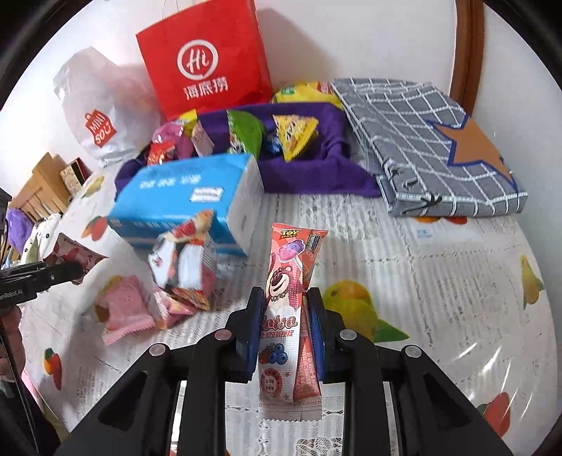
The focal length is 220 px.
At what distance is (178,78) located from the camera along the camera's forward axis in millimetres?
292

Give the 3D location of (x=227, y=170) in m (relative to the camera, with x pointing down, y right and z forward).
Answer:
(-0.059, -0.050, 0.176)

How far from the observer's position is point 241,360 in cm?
6.9

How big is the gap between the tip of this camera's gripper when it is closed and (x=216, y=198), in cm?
9.0

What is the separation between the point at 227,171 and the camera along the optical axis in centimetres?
17.5

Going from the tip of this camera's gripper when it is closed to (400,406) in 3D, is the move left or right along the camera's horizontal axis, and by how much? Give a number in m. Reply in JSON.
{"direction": "right", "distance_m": 0.036}

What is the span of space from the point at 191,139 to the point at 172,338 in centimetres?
25.4

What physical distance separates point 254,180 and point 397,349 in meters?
0.190

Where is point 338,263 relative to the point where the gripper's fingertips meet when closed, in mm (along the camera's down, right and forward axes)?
(-16, 43, 49)

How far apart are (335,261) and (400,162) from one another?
12.5 centimetres

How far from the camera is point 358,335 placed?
76mm

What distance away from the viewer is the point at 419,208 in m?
0.177

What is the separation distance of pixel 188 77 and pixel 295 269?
0.414 metres

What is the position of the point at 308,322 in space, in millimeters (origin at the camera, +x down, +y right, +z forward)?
(40, 11, 97)

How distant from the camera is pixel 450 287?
0.146 m

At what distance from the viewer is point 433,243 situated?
0.175 m

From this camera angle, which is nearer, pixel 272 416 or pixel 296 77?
pixel 272 416

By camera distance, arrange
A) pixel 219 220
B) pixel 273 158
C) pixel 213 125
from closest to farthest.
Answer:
pixel 219 220, pixel 273 158, pixel 213 125

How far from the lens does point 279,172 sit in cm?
21.5

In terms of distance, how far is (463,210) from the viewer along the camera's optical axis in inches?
6.85

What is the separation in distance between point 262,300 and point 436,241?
178 mm

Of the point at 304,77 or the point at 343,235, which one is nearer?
the point at 343,235

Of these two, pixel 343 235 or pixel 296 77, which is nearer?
pixel 343 235

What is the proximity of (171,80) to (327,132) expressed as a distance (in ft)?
1.081

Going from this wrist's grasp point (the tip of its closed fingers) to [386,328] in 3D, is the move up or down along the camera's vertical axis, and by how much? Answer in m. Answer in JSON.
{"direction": "down", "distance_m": 0.030}

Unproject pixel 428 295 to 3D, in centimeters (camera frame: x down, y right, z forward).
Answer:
(4.7, 11.8, 14.7)

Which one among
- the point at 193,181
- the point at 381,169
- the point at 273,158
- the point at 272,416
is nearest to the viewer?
the point at 272,416
